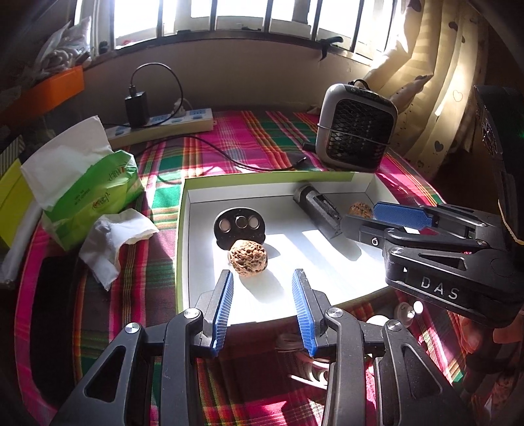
<question>Suppose the camera sits at the origin with axes x forward, y left, z up. Where, in centimeters, is the crumpled tissue?</question>
<answer>(14.6, 13.1, -1.3)</answer>
<question>What is the position of the small black-grilled fan expressed in the camera frame? Axes: x forward, y left, z up. Answer in centimeters.</question>
<answer>(24.9, -13.6, 12.5)</answer>
<question>quick one: x, y, z of the walnut from the camera in centimeters? axes x forward, y left, z up.</question>
<answer>(14.9, 1.0, -2.7)</answer>
<question>x, y, z in centimeters of the green tissue pack relative to the camera (x forward, y left, z up)?</question>
<answer>(16.5, 19.6, 3.3)</answer>
